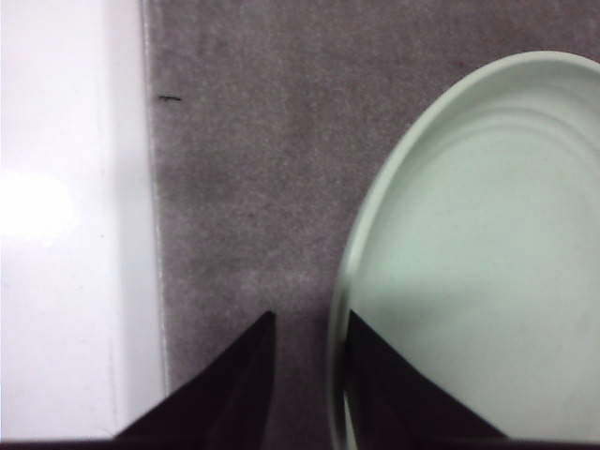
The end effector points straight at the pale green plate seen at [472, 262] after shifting six centimetres right and zero centimetres up.
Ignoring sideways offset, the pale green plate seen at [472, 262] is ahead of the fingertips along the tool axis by three centimetres.
